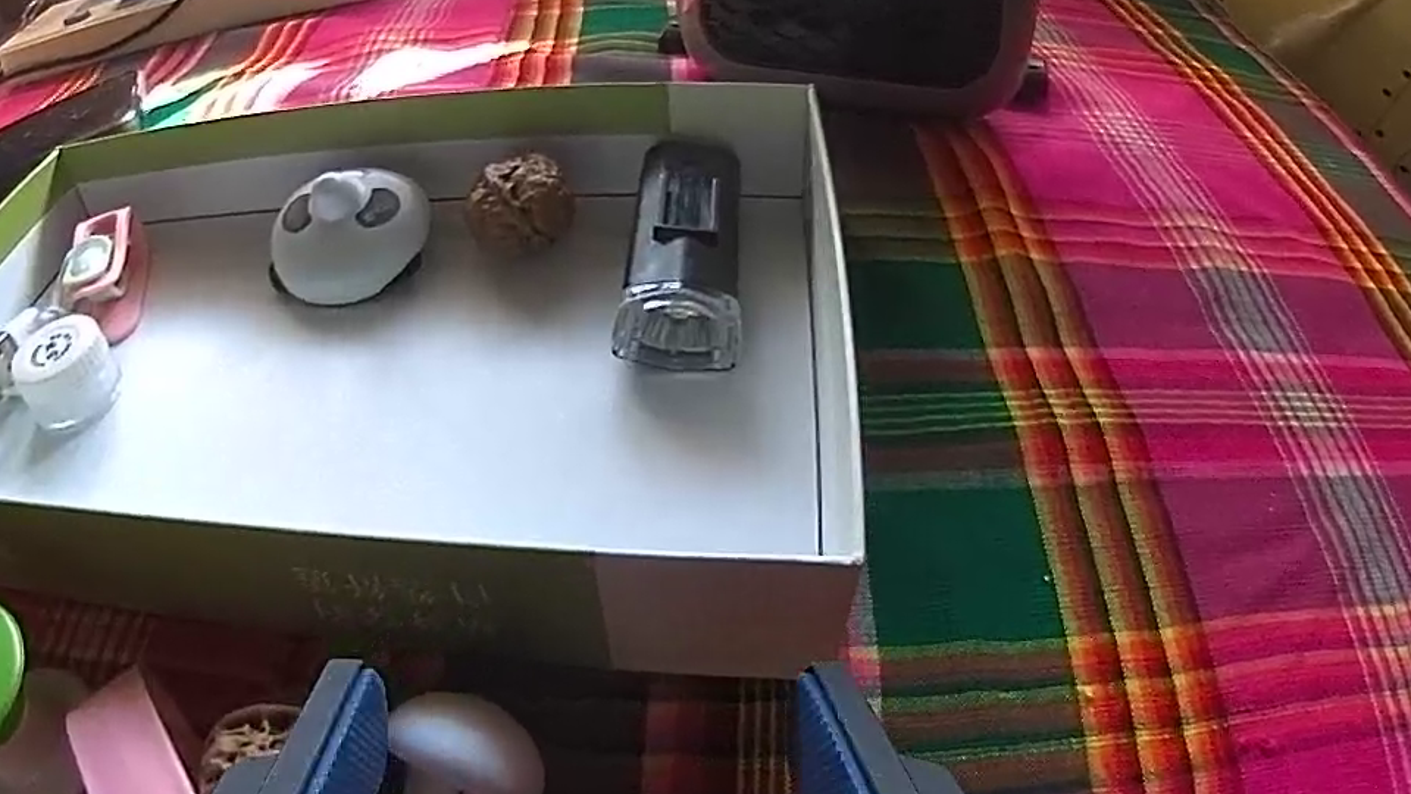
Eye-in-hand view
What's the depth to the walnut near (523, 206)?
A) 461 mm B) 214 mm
B) 214 mm
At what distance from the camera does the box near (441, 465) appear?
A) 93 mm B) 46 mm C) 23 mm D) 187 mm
D) 187 mm
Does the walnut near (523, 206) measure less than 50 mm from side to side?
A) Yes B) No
A) Yes
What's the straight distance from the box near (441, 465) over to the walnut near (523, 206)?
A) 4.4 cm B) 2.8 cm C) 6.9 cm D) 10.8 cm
C) 6.9 cm
